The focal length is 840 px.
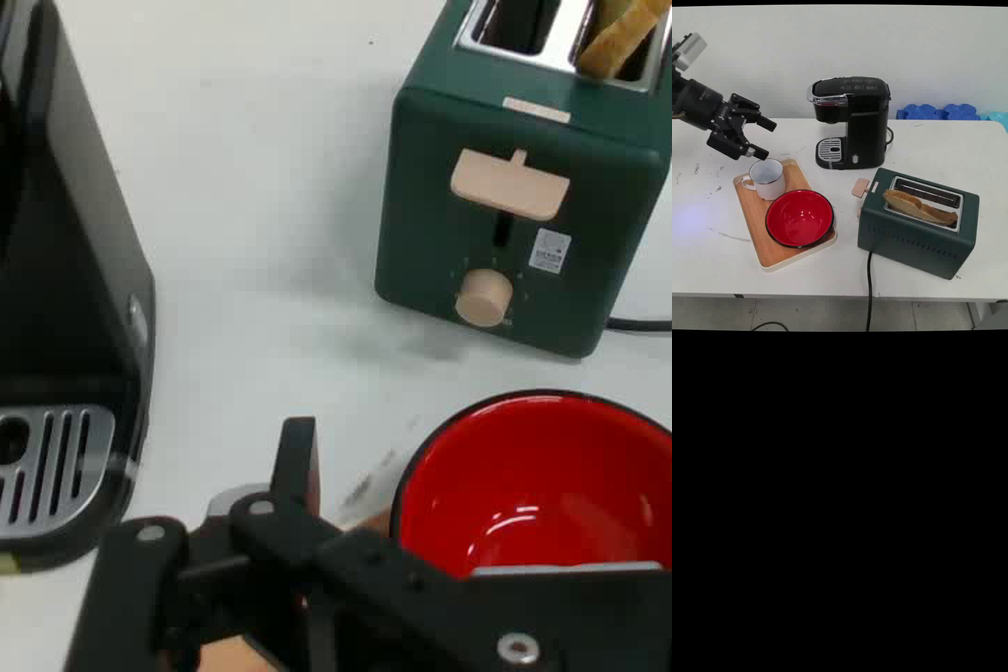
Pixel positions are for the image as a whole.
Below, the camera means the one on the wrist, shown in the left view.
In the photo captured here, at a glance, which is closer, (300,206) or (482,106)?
(482,106)

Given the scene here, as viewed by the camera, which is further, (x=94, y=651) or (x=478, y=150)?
(x=478, y=150)

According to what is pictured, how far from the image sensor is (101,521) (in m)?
0.39

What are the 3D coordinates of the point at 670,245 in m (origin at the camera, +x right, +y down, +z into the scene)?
(0.206, -0.056, 0.521)

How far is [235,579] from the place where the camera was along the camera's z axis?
0.13 metres

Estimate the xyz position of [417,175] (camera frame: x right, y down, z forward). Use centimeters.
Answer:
(3.7, -7.5, 39.3)

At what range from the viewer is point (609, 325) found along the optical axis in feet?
1.56

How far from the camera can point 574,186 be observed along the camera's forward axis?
1.193 feet

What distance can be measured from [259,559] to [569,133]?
0.27 meters

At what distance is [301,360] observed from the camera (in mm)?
461

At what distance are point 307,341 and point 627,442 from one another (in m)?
0.18

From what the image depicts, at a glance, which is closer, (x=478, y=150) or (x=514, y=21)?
(x=478, y=150)

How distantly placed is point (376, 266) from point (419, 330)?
0.04m

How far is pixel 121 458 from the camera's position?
40.5 cm

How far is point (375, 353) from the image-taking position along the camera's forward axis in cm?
46.6

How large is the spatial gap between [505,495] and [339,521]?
3.12 inches

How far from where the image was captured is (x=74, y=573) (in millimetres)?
387
